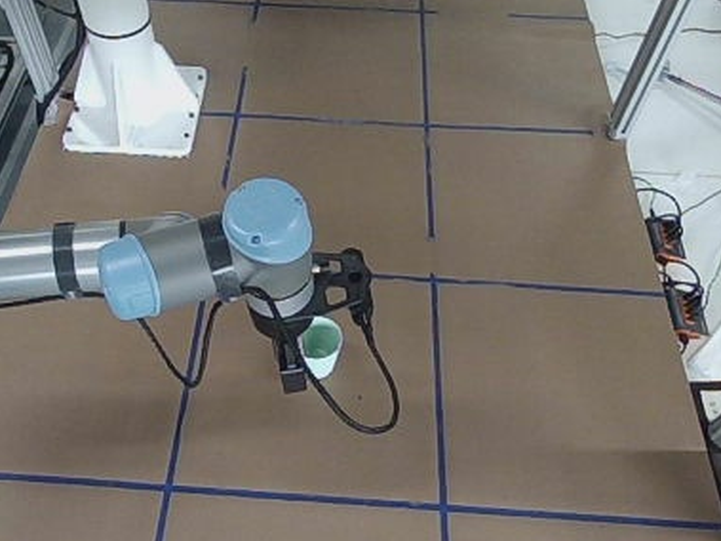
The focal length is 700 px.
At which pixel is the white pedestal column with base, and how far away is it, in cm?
(134, 98), 138.3 cm
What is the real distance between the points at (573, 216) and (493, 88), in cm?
38.2
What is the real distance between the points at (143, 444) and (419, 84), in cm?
97.7
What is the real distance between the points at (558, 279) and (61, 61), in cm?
103.9
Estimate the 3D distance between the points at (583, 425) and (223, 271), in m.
0.715
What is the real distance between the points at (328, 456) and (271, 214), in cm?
54.8
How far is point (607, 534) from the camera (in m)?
0.984
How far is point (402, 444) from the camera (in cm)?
106.1
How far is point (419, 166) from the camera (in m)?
1.396
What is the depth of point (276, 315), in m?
0.721
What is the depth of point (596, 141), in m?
1.434
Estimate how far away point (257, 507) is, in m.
1.007
